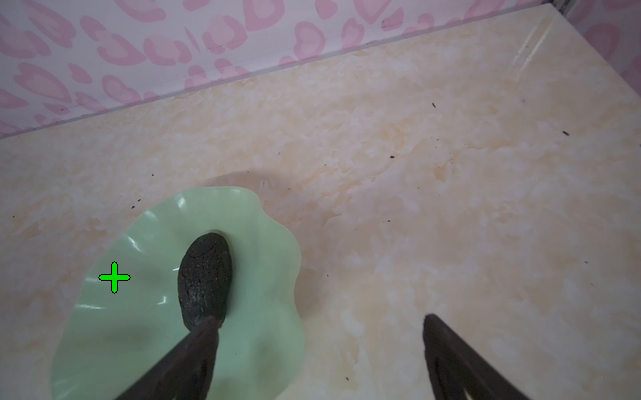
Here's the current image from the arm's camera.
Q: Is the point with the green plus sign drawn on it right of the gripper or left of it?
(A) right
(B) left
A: B
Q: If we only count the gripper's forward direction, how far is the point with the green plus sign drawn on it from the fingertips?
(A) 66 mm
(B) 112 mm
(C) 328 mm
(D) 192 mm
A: B
